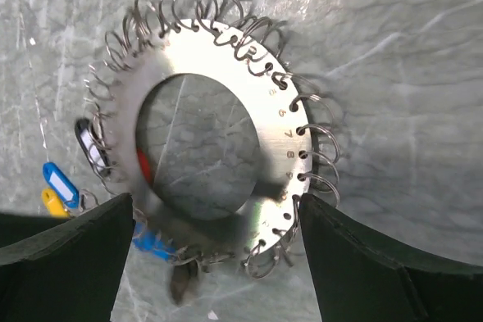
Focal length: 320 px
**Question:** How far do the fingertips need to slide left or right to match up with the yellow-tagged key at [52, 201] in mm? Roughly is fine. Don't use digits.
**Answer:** Left one hundred fifty-four millimetres.

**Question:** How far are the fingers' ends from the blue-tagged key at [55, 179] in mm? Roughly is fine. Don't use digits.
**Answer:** One hundred ninety-one millimetres.

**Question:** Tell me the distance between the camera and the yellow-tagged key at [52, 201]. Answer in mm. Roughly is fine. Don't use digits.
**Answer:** Two hundred ninety-two millimetres.

